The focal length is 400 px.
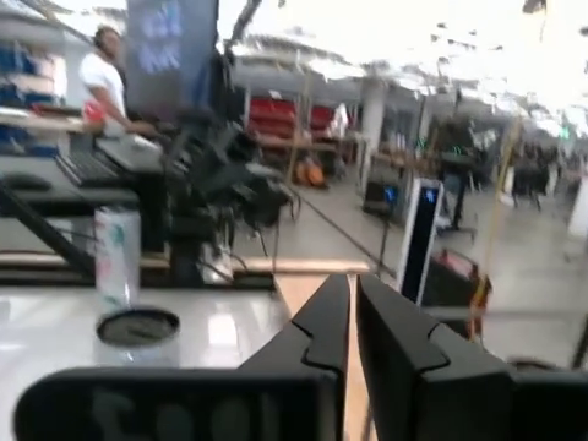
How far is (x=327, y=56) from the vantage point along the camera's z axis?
14.627 ft

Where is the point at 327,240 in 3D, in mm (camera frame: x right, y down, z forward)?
(331, 196, 3830)

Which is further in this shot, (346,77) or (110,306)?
(346,77)

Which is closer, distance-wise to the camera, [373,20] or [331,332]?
[331,332]

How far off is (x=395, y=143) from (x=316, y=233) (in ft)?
4.860

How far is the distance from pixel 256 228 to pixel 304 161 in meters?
4.292

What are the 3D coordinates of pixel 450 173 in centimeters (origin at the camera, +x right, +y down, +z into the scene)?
(164.6, -49.5, 409.0)

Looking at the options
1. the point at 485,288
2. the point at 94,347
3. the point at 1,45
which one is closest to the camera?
the point at 94,347

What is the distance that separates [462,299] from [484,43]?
3.070 meters

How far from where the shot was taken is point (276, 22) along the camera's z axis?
437.0 centimetres

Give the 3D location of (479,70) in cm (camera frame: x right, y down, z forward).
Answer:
(198.4, -160.2, 412.2)

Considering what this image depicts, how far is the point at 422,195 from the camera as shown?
221.6cm

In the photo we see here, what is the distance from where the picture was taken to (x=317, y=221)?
14.498 feet

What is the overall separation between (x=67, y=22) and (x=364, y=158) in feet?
10.222

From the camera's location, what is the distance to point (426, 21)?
4.096m

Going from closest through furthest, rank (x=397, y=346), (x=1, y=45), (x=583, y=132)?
(x=397, y=346) → (x=1, y=45) → (x=583, y=132)

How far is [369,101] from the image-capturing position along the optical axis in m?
4.498

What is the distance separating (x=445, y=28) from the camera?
160.67 inches

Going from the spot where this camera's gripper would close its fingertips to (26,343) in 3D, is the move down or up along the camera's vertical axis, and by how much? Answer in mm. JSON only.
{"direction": "down", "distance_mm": 138}

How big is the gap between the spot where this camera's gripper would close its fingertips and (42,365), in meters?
0.507

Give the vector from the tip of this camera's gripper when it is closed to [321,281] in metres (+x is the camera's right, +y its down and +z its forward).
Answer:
(0.034, 0.090, 0.606)

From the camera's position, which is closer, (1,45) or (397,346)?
(397,346)

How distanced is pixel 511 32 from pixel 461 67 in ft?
1.893

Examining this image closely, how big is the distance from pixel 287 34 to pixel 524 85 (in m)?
2.624

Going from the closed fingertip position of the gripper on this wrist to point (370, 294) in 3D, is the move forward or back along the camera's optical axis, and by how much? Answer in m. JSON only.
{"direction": "back", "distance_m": 0.020}

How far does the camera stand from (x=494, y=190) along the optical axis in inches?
171.52

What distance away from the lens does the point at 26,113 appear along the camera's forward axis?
2990mm
